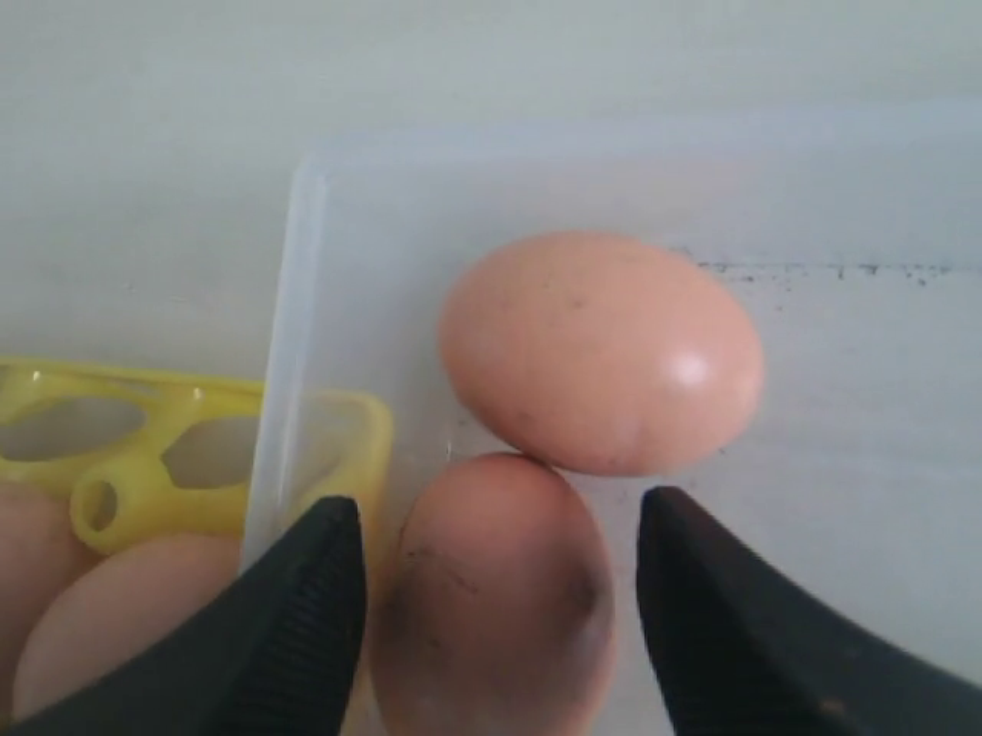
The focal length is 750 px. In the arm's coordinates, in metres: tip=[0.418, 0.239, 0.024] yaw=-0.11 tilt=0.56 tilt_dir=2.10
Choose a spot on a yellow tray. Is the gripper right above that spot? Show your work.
Yellow tray: pixel (183, 387)
Spot straight below the gripper: (498, 549)
Error right in the picture ≈ -0.075 m
Error up in the picture ≈ 0.025 m
Picture right, in the arm's axes = (cos(yaw), sin(yaw)) = (cos(-0.11), sin(-0.11)) = (0.994, -0.110)
Picture up, in the arm's axes = (-sin(yaw), cos(yaw)) = (0.110, 0.994)
Move = error right × picture right + error up × picture up = -0.075 × (0.994, -0.110) + 0.025 × (0.110, 0.994) = (-0.072, 0.033) m
New position = tip + move = (0.418, 0.239) + (-0.072, 0.033) = (0.346, 0.272) m
Length of the move = √((-0.072)² + 0.033²) = 0.079 m
Lined up (within 0.02 m)? 0.079 ≥ 0.02, so no
